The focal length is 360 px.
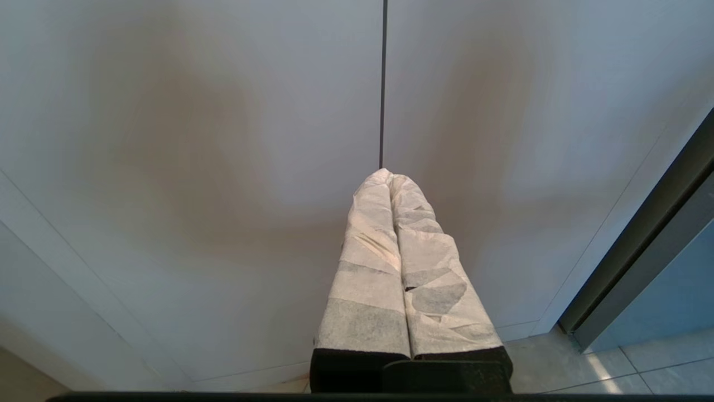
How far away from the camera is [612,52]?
0.456 metres

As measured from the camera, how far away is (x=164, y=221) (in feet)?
1.716

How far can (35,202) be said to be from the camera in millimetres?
467

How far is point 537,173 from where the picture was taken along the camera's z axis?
0.586 m

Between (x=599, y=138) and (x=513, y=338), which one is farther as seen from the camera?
(x=513, y=338)

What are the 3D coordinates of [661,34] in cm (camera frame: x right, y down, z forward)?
(37.9, -21.3, 45.0)

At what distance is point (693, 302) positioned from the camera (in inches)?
34.69

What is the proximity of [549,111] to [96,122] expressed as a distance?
56.9 centimetres

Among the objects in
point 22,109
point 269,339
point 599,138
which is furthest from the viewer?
point 269,339

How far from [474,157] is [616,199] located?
1.113 ft

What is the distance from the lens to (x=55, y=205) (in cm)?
47.4

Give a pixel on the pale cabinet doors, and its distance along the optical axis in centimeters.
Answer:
(194, 139), 43.9 centimeters

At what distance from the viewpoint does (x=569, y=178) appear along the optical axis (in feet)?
1.985

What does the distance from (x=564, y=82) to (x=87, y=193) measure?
2.095ft

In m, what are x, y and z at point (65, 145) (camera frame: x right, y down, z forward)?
(-0.337, -0.070, 0.417)

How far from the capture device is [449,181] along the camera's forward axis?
563 millimetres

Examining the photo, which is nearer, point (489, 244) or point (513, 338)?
point (489, 244)

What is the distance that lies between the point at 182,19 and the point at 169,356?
28.86 inches
